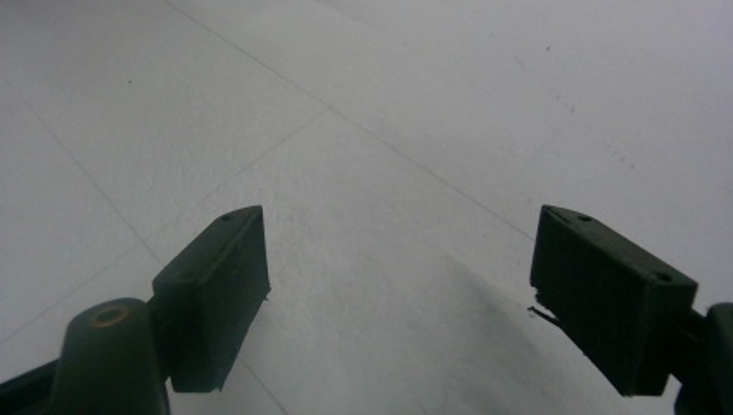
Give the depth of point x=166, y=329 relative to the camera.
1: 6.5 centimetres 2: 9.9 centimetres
1
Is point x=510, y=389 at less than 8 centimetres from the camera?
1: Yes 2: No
2
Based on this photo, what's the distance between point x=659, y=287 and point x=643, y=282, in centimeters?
0.2 centimetres
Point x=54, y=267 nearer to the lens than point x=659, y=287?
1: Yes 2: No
2
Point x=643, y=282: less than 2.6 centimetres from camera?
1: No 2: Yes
1
